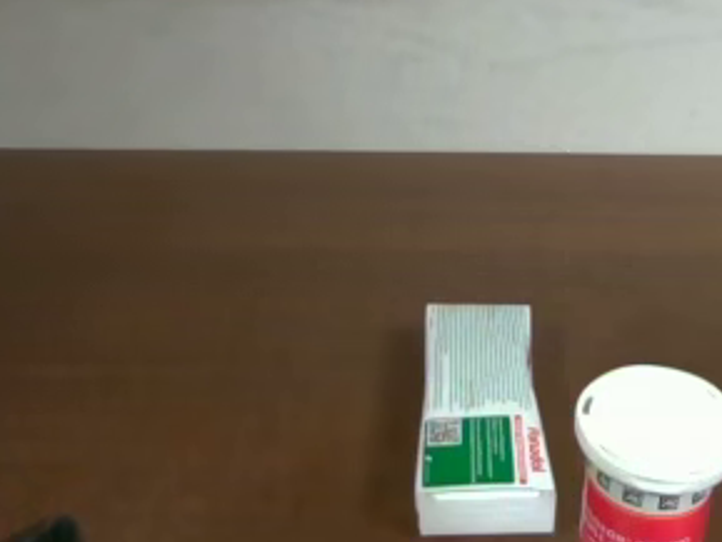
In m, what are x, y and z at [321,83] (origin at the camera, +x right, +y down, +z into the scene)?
(-0.027, -0.138, 0.610)

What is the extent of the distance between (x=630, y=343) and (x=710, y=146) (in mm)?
263

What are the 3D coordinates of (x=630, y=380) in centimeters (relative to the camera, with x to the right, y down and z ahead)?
(5.7, 2.3, 16.5)

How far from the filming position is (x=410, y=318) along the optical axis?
43.3 centimetres

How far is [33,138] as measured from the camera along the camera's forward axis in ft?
2.192

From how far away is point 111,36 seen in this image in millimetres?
618

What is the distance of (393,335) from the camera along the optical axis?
1.382ft

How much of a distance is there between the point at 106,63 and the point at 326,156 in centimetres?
17.1

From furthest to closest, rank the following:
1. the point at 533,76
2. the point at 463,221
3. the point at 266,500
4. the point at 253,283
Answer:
1. the point at 533,76
2. the point at 463,221
3. the point at 253,283
4. the point at 266,500

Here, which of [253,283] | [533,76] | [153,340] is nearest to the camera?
[153,340]

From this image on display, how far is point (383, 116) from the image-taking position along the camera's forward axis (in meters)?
0.616

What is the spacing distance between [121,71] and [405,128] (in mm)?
212

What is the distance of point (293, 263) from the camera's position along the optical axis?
1.614 ft

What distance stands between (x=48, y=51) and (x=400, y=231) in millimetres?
305

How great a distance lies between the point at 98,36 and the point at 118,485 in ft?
1.258

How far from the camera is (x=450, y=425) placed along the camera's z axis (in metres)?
0.315

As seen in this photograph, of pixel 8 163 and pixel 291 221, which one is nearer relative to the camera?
pixel 291 221

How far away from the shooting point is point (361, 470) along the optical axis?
1.124 ft

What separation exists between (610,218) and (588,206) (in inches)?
0.84

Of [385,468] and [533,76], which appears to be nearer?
[385,468]

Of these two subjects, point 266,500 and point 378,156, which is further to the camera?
point 378,156

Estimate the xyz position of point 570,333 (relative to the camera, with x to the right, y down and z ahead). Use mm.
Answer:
(109, 32, 410)

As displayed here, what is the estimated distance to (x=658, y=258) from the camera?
46.6cm
